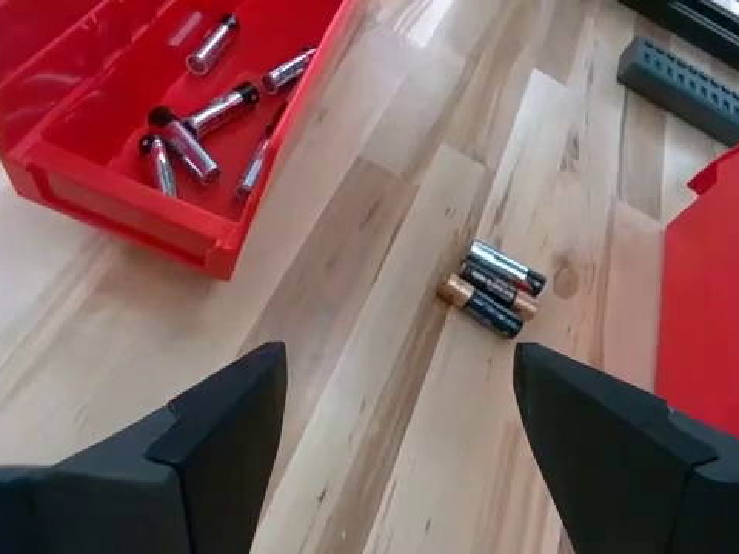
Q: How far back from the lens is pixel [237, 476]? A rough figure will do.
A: 0.08 m
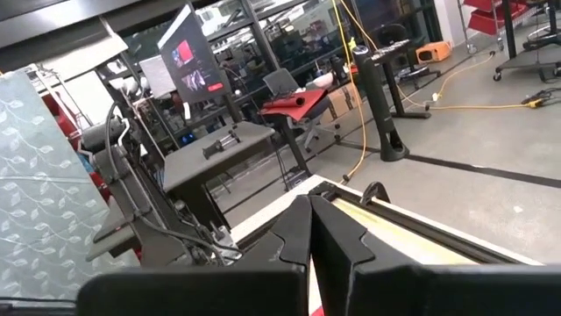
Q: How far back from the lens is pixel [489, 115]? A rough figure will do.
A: 2.47 m
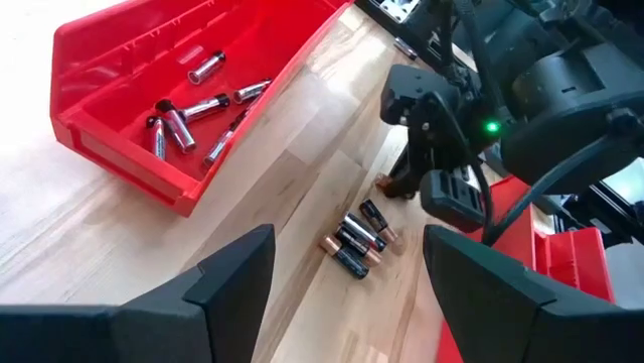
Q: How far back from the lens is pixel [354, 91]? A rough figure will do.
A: 0.45 m
